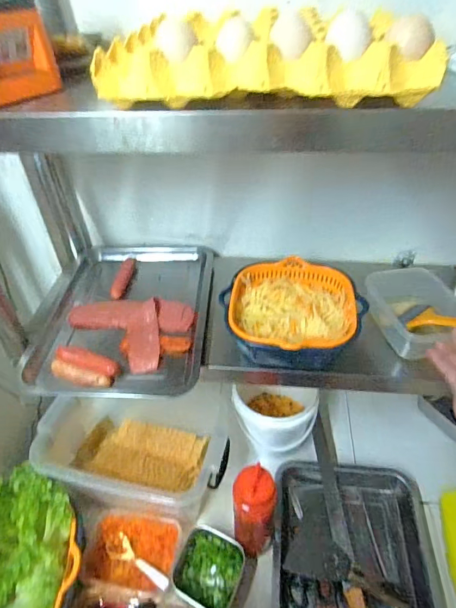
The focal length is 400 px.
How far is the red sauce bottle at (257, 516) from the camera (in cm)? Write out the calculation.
Edge pixels: (255, 463), (255, 557)
Physical size: about 15.0 cm
Size in pixels = 557 - 463 = 94 px
Distance = focal length * physical size / size in pixels = 400 * 15.0 / 94 = 63.8 cm
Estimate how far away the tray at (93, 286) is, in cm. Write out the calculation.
Edge pixels: (28, 327), (206, 327)
Physical size: about 30.2 cm
Size in pixels = 206 - 28 = 178 px
Distance = focal length * physical size / size in pixels = 400 * 30.2 / 178 = 67.9 cm
